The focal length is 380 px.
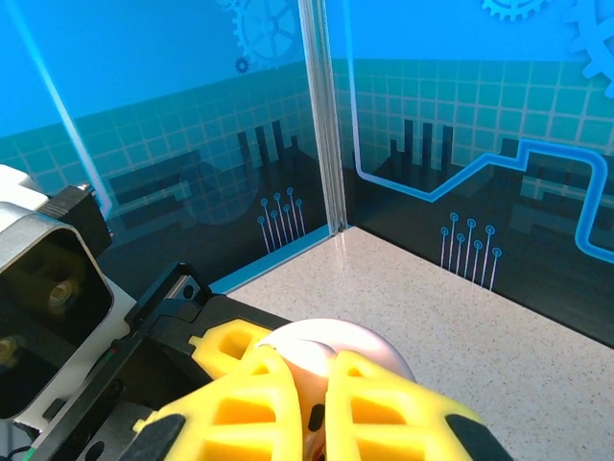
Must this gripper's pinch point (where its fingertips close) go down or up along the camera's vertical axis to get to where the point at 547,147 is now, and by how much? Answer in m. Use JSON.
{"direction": "up", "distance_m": 0.160}

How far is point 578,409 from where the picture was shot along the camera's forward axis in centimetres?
49.7

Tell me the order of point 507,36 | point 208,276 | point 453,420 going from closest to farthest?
1. point 453,420
2. point 507,36
3. point 208,276

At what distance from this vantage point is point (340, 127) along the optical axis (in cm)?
88.3

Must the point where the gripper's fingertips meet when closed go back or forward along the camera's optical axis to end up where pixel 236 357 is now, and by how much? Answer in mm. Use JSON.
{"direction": "forward", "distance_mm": 36}

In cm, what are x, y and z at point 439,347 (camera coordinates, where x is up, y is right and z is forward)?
(-18.6, 21.7, 61.6)

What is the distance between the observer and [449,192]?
27.72 inches

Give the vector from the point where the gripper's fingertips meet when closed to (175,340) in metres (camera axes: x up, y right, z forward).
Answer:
(-0.003, -0.048, 0.039)

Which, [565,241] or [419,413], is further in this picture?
[565,241]

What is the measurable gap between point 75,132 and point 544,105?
0.719 meters

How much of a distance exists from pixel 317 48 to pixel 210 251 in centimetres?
49.6

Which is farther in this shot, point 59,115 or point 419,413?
point 59,115

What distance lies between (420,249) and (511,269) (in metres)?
0.204

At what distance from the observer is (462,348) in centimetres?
60.8

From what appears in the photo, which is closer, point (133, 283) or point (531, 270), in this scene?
point (531, 270)

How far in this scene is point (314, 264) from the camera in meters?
0.859

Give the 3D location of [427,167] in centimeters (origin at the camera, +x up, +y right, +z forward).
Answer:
(12.9, 22.9, 72.3)

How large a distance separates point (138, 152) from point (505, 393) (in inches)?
28.18

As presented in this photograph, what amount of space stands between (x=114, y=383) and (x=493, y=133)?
624mm

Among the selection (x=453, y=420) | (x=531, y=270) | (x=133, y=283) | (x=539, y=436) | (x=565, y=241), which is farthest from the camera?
(x=133, y=283)

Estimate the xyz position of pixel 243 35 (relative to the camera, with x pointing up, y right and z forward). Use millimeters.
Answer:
(384, -126, 719)

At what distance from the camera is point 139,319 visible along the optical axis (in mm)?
152

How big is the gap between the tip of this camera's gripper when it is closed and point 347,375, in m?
0.016

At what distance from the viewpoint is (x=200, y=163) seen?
2.489 feet

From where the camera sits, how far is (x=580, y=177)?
1.690 ft

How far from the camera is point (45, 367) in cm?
10.7

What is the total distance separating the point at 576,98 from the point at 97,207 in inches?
22.74
